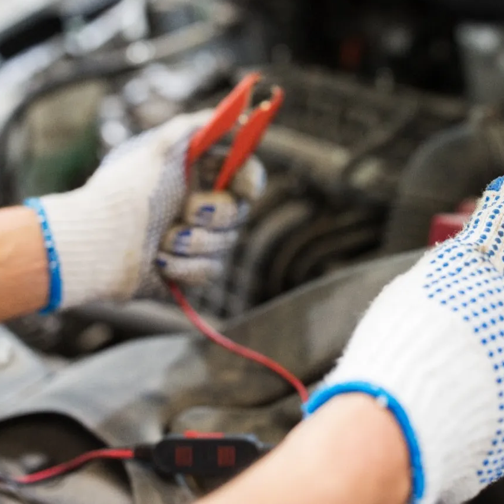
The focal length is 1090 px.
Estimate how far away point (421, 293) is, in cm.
54.9
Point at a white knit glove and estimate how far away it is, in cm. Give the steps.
Position in the image: (142, 220)
Opposite edges: (51, 267), (258, 162)
Span in pixels = √((258 − 51)² + (267 − 162)²) = 232 px
Physical span ≈ 18.0 cm
Distance = focal length × physical span / span in pixels = 1090 × 18.0 / 232 = 84.6 cm
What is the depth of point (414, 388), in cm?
52.3
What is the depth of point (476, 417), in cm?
53.4
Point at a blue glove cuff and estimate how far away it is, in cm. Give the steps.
Position in the image: (393, 410)
Opposite edges: (331, 384), (425, 480)
Span in pixels = √((425 − 331)² + (480 − 384)²) = 134 px
Physical span ≈ 6.4 cm
Distance = focal length × physical span / span in pixels = 1090 × 6.4 / 134 = 52.1 cm
